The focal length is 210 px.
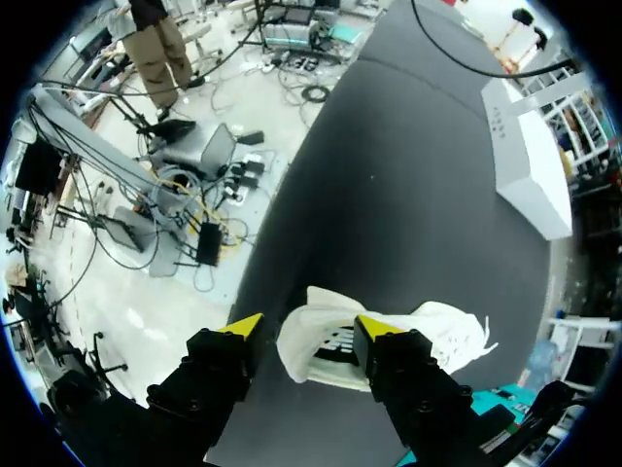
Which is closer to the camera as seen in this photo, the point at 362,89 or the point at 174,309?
the point at 362,89

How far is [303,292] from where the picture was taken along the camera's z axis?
253 mm

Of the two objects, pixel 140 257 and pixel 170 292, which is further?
pixel 170 292

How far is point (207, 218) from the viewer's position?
90.6 centimetres

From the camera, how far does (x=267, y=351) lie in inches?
9.54

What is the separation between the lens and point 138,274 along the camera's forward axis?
96.2 cm

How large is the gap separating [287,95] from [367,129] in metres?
1.215

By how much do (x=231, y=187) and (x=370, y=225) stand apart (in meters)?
0.796

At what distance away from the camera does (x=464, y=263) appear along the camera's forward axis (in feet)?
0.849

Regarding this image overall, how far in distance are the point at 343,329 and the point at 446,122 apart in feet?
1.366

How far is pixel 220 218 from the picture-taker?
91.4 cm

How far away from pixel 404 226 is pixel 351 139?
5.97 inches

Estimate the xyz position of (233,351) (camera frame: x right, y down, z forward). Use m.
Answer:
(-0.034, 0.049, 0.075)

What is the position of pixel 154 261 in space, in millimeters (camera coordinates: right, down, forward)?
(-661, 94, 673)

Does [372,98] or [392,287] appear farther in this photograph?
[372,98]

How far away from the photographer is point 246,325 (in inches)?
3.98

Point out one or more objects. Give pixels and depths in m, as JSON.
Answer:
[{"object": "shoe", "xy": [442, 326], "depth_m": 0.191}]

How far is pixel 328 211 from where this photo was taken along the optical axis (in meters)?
0.268
